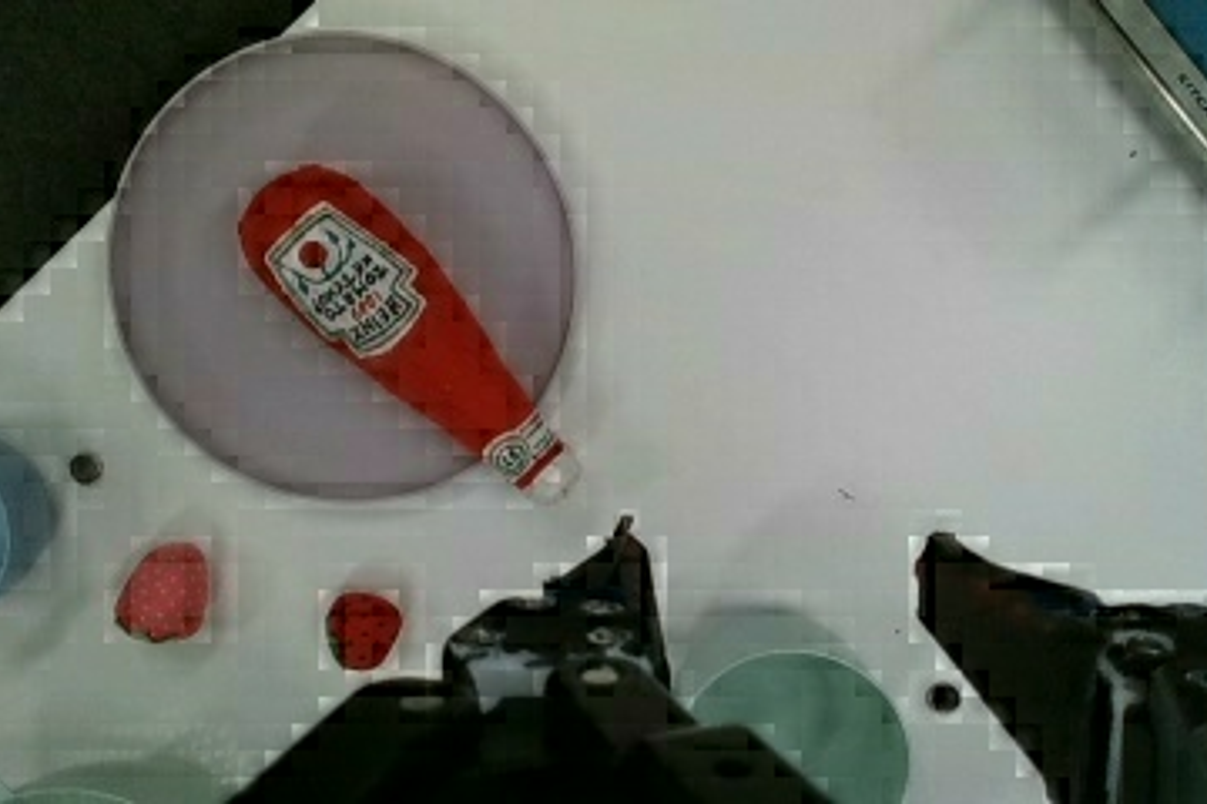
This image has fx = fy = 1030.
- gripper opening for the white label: 72 mm
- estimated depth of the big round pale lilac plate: 549 mm
